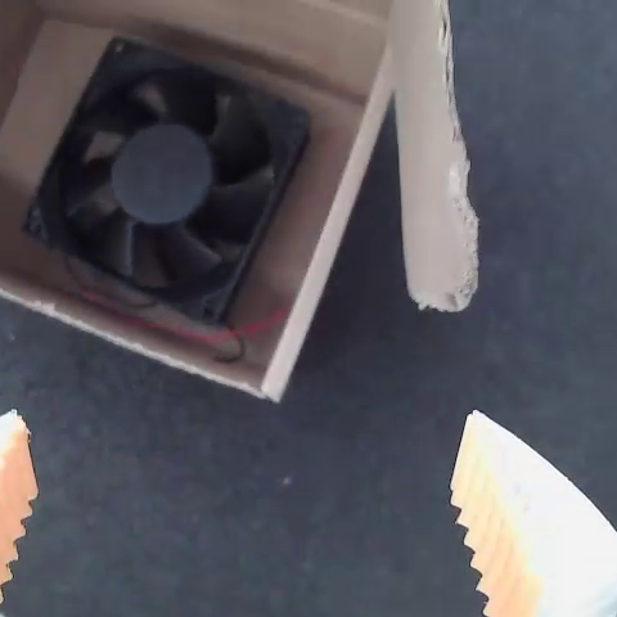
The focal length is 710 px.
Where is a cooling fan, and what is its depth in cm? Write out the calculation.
Pixel: (165, 194)
Endpoints: (119, 279), (215, 73)
Size in the image = sqrt((215 - 119)^2 + (279 - 73)^2) = 227 px
Physical size: about 9.4 cm
Depth = focal length * physical size / size in the image = 710 * 9.4 / 227 = 29.4 cm
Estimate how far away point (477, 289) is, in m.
0.30
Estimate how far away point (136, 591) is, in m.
0.31
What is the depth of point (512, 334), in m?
0.29
